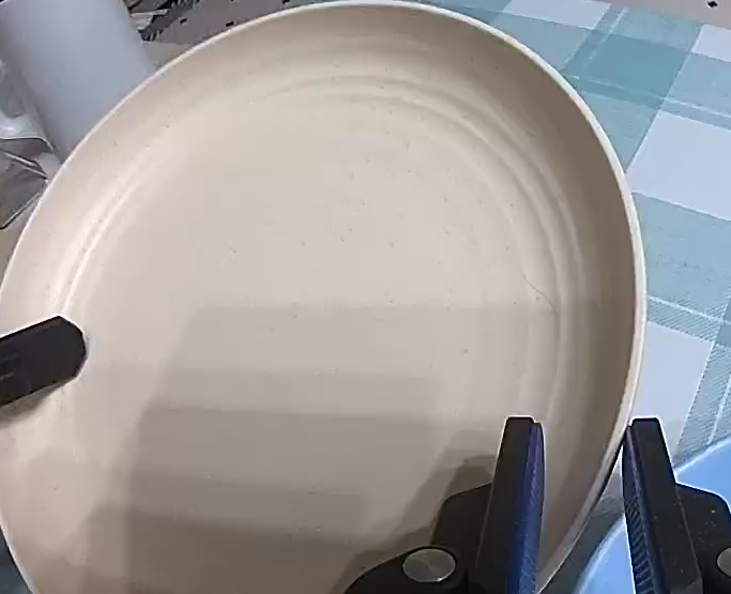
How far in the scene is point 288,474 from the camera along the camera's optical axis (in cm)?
17.7

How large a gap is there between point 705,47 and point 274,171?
369 mm

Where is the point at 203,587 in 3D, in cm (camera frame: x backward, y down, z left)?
(-17.2, 8.1, 5.2)

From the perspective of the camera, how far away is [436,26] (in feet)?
0.602

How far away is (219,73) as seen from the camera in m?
0.220

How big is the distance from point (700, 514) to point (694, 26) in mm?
470

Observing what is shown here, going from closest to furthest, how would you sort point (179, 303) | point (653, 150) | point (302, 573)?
1. point (302, 573)
2. point (179, 303)
3. point (653, 150)

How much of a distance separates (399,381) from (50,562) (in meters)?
0.128

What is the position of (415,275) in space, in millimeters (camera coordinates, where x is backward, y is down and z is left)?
(-183, -6, -14)

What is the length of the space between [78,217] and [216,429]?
9.7 centimetres

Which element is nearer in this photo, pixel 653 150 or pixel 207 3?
pixel 653 150

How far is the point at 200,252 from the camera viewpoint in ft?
0.703

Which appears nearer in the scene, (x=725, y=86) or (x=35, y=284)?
(x=35, y=284)

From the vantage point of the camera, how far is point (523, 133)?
17.2 cm

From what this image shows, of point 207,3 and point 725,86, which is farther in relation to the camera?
point 207,3

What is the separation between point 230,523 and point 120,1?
0.665 metres

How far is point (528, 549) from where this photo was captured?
0.089 m

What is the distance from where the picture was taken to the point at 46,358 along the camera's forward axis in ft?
0.662

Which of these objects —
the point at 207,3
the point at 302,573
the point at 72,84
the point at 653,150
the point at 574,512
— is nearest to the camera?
the point at 574,512

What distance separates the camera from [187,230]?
8.61 inches

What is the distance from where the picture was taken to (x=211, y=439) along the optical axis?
190 millimetres

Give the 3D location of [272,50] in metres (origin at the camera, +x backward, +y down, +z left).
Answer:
(-0.213, -0.082, 0.036)

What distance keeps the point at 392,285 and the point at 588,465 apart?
0.076 meters
